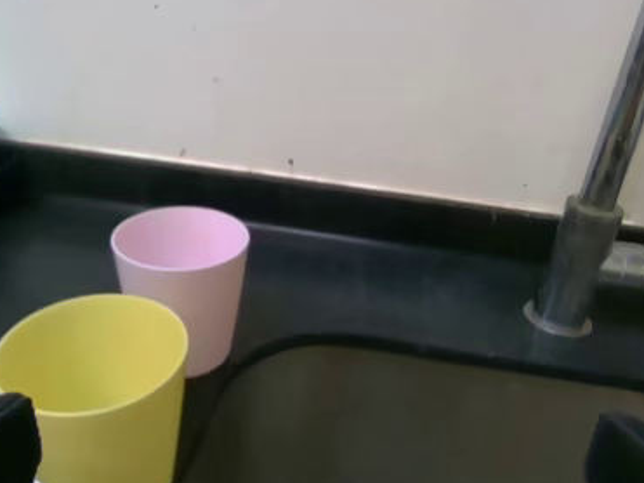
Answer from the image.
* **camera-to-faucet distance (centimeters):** 34.7
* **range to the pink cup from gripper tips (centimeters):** 21.0
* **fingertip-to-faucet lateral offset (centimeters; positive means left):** -18.3
